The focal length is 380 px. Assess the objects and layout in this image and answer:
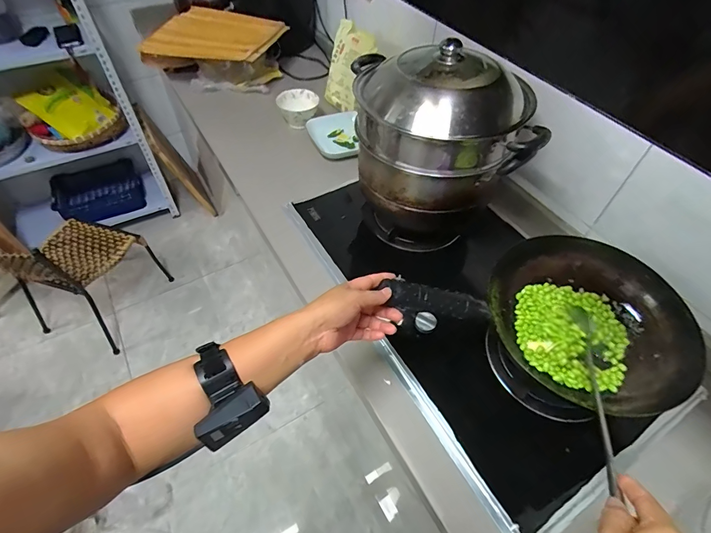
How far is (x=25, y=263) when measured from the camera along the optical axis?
1.149 m

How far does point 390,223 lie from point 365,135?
7.61 inches

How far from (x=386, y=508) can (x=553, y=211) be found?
978 mm

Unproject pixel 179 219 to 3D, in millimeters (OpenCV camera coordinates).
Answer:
(-901, -240, 1949)

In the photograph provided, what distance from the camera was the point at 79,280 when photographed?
1.310 m

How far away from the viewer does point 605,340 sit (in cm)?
65.5

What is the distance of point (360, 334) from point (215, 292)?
1.293 meters

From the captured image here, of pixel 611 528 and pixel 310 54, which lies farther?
pixel 310 54

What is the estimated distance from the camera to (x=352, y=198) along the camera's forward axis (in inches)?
40.48

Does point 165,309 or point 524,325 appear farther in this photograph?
point 165,309

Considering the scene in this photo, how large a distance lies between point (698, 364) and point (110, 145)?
1904mm

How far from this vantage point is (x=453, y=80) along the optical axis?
0.635 m

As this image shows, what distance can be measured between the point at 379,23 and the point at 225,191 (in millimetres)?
1093

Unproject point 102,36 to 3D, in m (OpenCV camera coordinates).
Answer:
(-0.927, -0.843, 1.400)

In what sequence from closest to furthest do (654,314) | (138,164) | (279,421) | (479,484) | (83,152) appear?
(479,484)
(654,314)
(279,421)
(83,152)
(138,164)

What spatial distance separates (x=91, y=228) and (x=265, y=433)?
103.1 cm

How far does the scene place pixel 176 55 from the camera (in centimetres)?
114.4

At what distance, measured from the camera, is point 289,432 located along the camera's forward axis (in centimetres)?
134.9

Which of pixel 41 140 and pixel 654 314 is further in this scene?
pixel 41 140

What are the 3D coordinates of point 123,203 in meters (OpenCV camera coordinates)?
(-1.092, -0.297, 1.796)

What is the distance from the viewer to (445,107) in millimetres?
650

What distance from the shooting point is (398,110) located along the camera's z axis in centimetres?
67.1

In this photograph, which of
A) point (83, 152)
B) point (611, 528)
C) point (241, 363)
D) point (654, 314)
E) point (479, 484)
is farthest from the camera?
point (83, 152)
